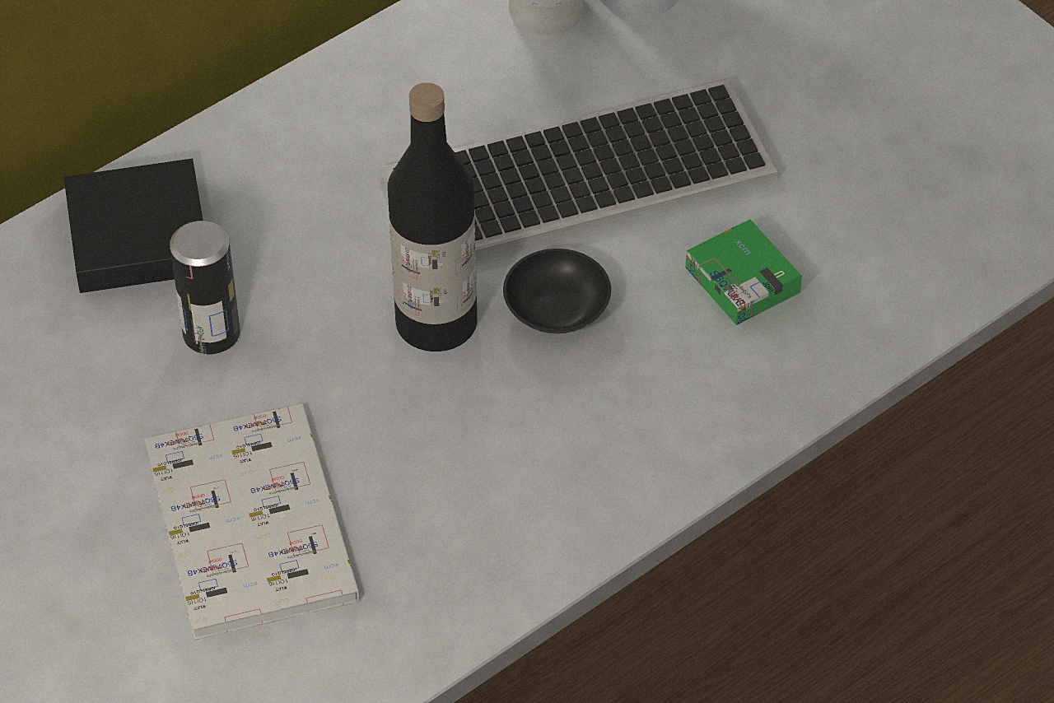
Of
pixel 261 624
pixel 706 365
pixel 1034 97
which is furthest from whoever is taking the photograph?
pixel 1034 97

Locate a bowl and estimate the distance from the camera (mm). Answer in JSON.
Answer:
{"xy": [557, 290], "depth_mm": 2886}

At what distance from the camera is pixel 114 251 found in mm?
2884

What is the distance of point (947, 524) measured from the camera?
3686 mm

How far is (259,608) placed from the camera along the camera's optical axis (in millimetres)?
2649

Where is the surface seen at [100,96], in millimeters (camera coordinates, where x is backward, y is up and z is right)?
(-3347, 276, -462)

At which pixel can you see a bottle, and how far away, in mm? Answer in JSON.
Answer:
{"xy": [432, 233], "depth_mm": 2718}

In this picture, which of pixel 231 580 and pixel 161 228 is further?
pixel 161 228

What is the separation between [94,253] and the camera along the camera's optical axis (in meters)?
2.883

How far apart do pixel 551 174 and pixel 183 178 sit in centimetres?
35.1

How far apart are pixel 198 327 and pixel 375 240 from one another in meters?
0.213

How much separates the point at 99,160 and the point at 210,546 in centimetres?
84.0

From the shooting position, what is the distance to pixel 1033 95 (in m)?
3.045

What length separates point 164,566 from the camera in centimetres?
269.7

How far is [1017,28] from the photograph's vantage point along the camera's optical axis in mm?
3104

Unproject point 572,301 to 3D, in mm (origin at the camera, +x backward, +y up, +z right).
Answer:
(-2878, 46, 43)

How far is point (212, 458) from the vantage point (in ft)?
9.023

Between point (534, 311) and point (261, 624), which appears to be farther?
point (534, 311)

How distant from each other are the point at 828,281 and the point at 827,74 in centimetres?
26.8
